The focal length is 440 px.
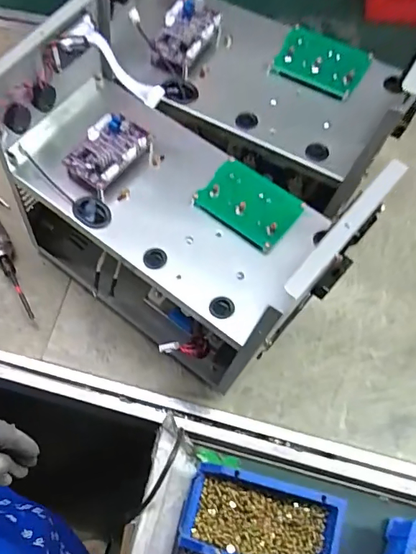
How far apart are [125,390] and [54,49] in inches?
15.72

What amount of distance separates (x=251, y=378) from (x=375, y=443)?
18.1 centimetres

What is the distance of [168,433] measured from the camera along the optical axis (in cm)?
54.8

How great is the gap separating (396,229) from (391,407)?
0.911ft

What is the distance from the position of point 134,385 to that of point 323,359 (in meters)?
0.269

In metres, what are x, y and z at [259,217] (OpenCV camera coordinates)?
(0.046, -0.052, 0.533)

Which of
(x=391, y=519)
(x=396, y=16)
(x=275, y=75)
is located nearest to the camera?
(x=391, y=519)

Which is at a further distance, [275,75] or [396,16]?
[396,16]

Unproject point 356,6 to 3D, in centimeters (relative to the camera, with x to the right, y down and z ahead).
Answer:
(22.8, -43.1, 97.3)

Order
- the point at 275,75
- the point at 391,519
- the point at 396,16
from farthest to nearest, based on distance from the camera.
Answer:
the point at 396,16, the point at 275,75, the point at 391,519

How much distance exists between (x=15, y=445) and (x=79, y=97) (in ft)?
1.414

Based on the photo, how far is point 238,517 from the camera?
47.7cm

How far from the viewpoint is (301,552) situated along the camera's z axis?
0.463 meters

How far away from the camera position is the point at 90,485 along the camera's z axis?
110.4 cm

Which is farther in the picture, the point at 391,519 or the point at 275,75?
the point at 275,75

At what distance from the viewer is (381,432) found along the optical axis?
0.621 metres

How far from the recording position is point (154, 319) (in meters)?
0.621

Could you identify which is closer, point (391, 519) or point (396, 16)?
point (391, 519)

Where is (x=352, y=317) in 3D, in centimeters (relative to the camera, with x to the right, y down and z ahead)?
(19.6, 7.4, 69.7)

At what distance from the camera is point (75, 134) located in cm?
60.0

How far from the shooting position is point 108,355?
2.014 ft

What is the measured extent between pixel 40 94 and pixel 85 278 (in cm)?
24.5

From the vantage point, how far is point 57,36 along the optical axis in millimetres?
493
